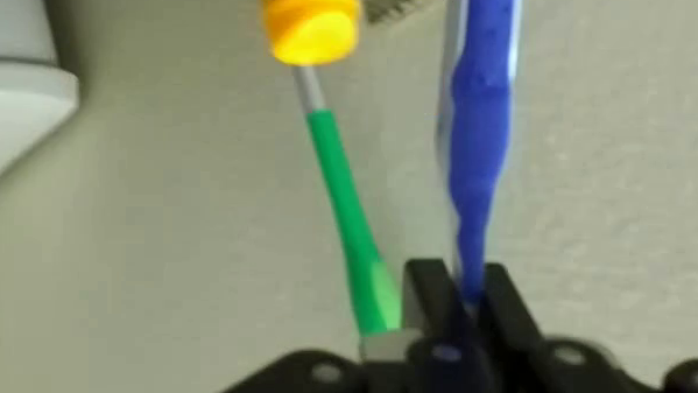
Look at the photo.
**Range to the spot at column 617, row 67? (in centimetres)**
About 48.1 cm.

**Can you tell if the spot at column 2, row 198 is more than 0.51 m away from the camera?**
Yes.

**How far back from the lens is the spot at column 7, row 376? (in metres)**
About 0.954 m.

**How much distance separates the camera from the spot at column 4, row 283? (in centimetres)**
About 96.9 cm.

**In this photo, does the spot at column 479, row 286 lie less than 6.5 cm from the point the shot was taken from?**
No.

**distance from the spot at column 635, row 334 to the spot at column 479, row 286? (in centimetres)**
About 33.7 cm.

